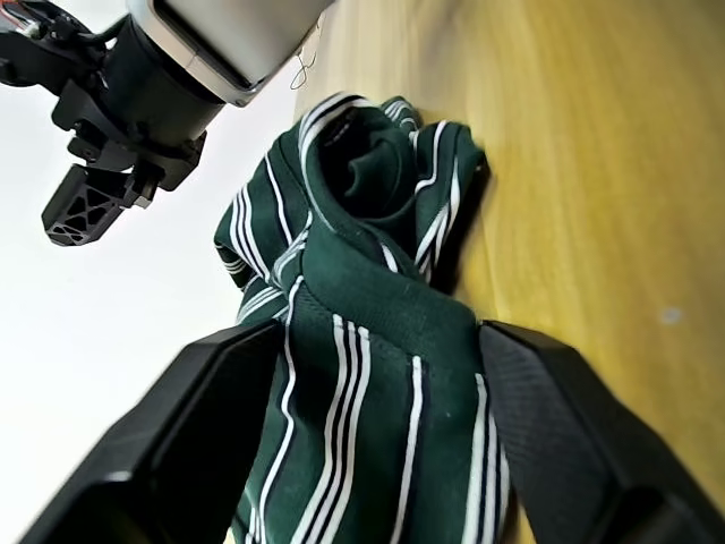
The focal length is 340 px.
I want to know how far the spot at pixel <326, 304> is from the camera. Roughly 10 centimeters from the viewpoint.
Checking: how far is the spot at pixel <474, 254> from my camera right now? Close to 12 centimeters.
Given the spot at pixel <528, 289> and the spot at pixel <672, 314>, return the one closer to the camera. The spot at pixel <672, 314>.
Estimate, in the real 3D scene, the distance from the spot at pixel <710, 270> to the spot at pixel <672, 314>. Around 1 centimeter, point to point.
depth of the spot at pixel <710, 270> 6 centimeters, roughly.
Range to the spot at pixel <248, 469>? The spot at pixel <248, 469> sits about 8 centimeters away.
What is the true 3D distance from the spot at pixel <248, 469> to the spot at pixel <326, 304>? Roughly 5 centimeters in a straight line.
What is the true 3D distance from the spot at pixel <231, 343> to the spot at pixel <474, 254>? Roughly 8 centimeters in a straight line.
